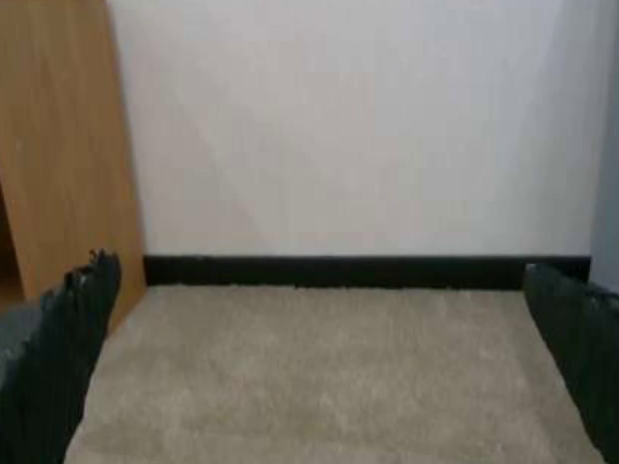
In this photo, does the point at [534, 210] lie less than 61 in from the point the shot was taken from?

Yes.

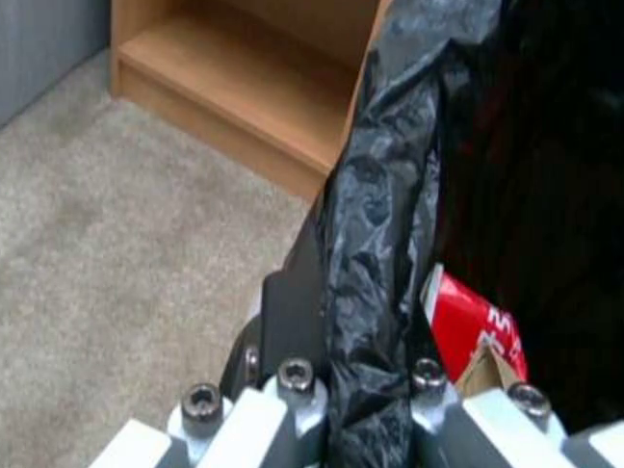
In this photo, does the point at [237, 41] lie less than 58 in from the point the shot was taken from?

Yes.

